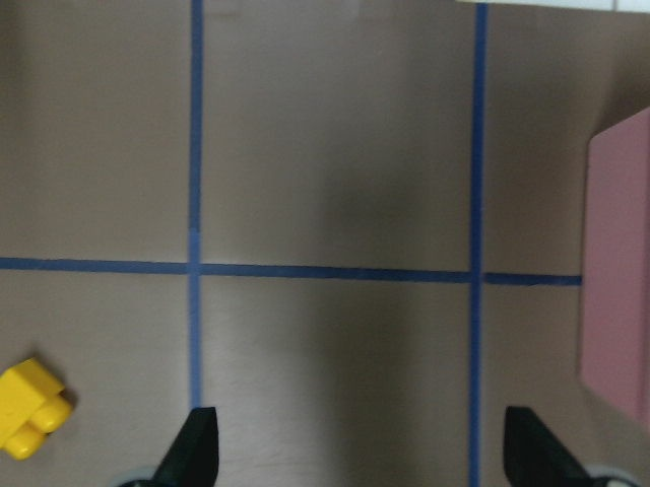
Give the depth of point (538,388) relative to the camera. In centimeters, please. Its depth is about 41.2 centimeters.
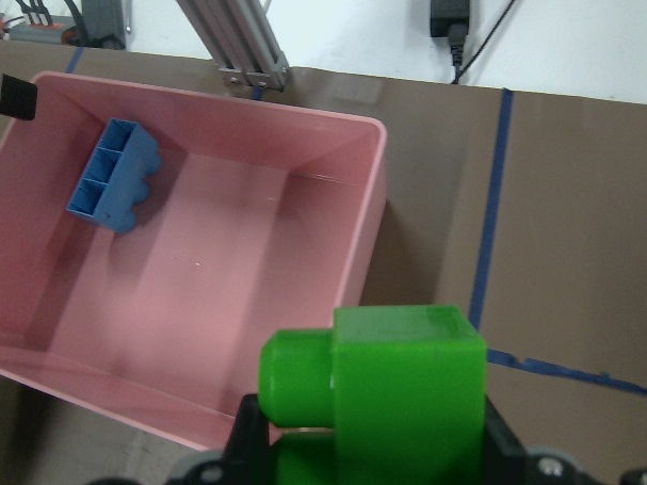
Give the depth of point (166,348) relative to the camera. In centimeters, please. Its depth is about 43.8 centimeters.
